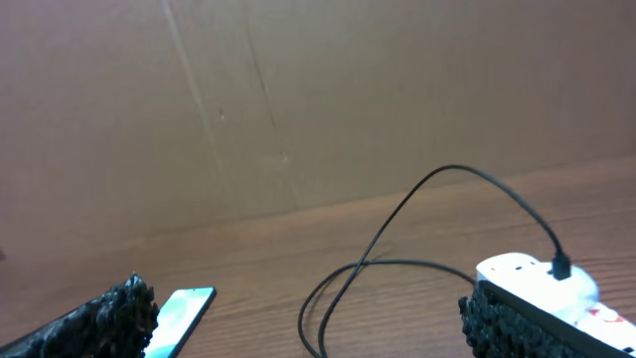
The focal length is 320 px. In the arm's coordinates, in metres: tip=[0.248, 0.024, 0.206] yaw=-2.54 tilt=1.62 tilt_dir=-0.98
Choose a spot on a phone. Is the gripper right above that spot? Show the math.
Phone: pixel (184, 308)
Spot straight below the gripper: below the image
Offset right in the image ≈ -0.246 m
Offset up in the image ≈ 0.272 m
Image right, in the arm's axes = (cos(yaw), sin(yaw)) = (cos(-2.54), sin(-2.54)) = (-0.824, -0.566)
Image up, in the arm's axes = (-sin(yaw), cos(yaw)) = (0.566, -0.824)
Move = offset right · image right + offset up · image up = -0.246 · (-0.824, -0.566) + 0.272 · (0.566, -0.824) = (0.357, -0.085) m
New position = tip + move = (0.248, 0.024) + (0.357, -0.085) = (0.605, -0.061) m
Length of the move = √(0.357² + (-0.085)²) = 0.367 m
Lined up (within 0.02 m)? 0.367 ≥ 0.02, so no
